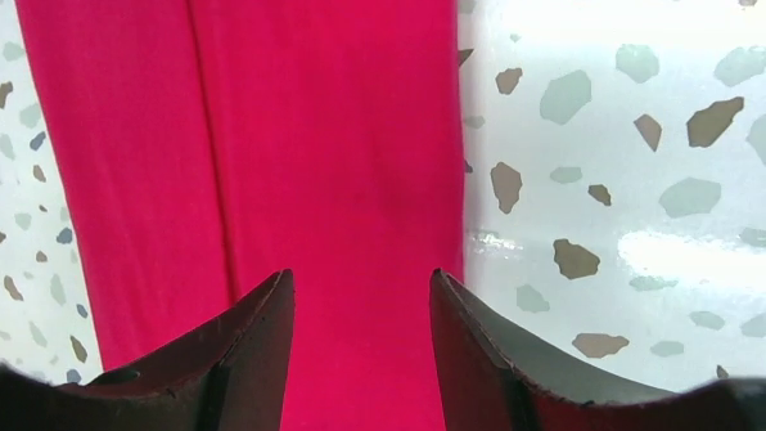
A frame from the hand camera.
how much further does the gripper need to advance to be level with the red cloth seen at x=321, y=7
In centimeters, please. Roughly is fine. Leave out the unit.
12
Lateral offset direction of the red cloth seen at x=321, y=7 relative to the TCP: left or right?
left
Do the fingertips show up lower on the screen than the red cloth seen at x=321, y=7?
yes
